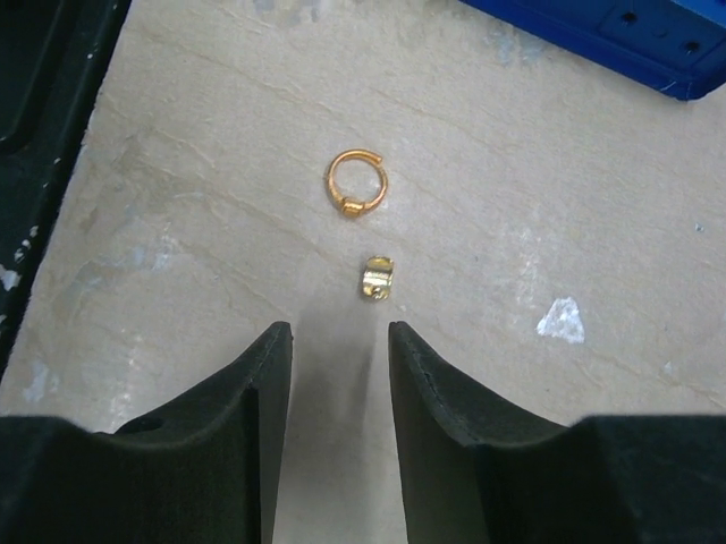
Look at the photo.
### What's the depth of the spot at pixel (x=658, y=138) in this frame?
Its depth is about 19.3 centimeters.

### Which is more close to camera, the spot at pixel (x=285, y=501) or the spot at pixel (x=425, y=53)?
The spot at pixel (x=285, y=501) is nearer.

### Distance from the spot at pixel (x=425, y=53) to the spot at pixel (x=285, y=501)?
Just about 16.7 centimeters.

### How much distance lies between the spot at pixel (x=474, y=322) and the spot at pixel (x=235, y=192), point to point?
Best guess: 9.5 centimeters.

